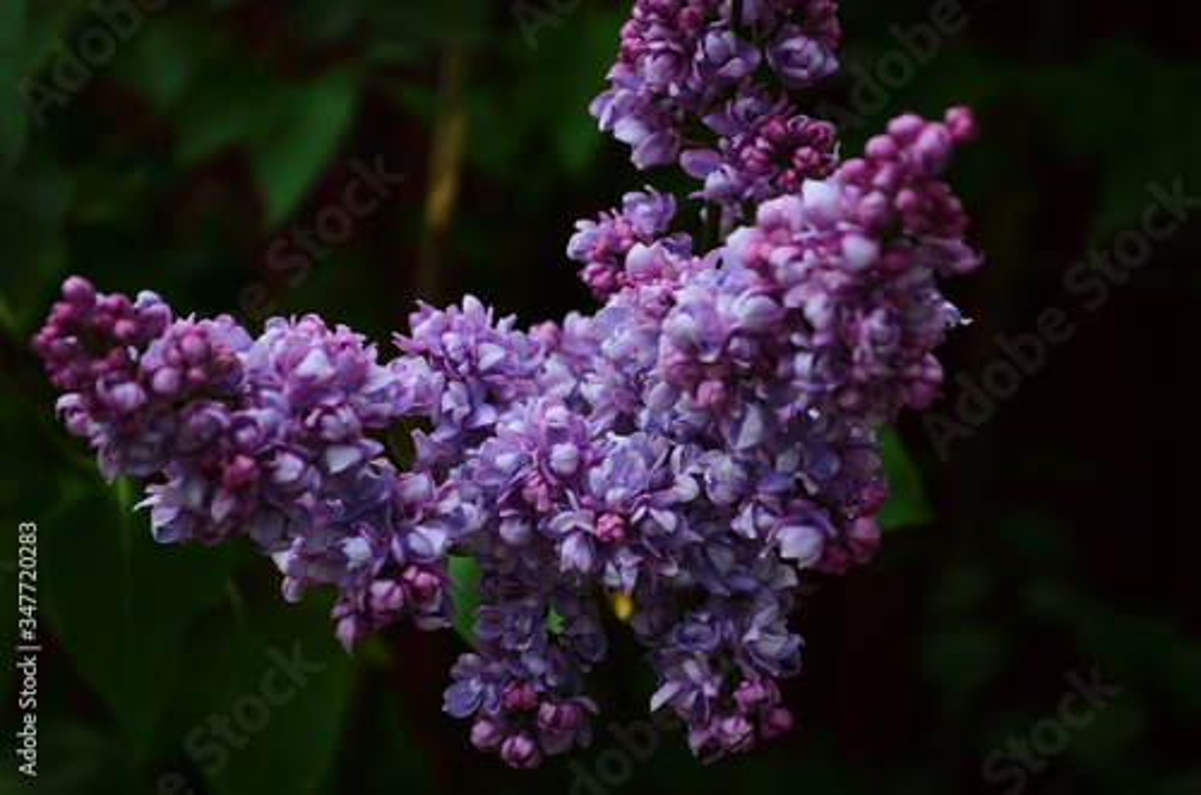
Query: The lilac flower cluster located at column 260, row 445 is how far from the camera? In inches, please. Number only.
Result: 21.5
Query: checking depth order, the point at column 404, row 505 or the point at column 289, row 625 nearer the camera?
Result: point at column 404, row 505
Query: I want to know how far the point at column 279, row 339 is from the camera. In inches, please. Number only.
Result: 22.2
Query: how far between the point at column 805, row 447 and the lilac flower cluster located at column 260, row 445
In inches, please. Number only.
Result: 5.1
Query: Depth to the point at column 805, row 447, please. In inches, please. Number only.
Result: 22.4
